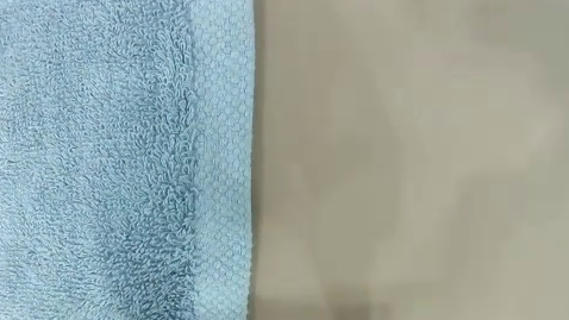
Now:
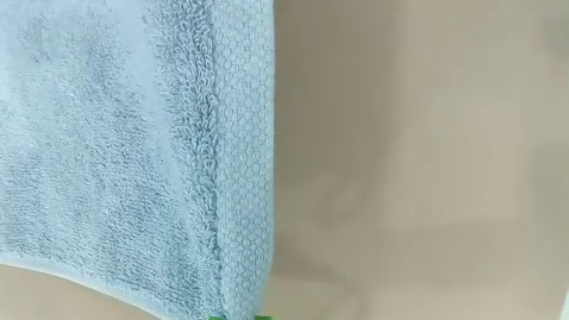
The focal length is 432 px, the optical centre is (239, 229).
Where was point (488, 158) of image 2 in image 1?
[504, 196]
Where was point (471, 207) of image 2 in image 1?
[481, 260]
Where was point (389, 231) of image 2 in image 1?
[374, 298]
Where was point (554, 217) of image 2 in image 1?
out of view
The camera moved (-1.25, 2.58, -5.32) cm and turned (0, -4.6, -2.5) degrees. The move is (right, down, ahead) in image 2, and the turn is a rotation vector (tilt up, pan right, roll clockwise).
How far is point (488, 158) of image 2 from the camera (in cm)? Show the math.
Same point in image 1: (504, 196)
Lens distortion: too large to triangulate
Depth ≈ 17.7 cm
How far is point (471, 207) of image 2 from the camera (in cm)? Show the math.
Same point in image 1: (481, 260)
Lens distortion: too large to triangulate
Depth ≈ 18.6 cm
